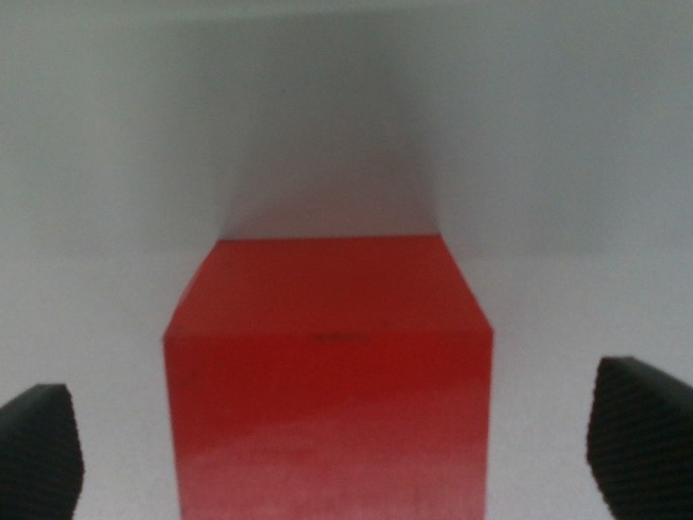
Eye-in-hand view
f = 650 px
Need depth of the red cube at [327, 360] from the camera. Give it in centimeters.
About 10.3 centimetres
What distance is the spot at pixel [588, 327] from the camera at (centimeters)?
About 15.3 centimetres
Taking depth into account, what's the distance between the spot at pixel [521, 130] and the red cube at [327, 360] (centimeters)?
About 6.9 centimetres
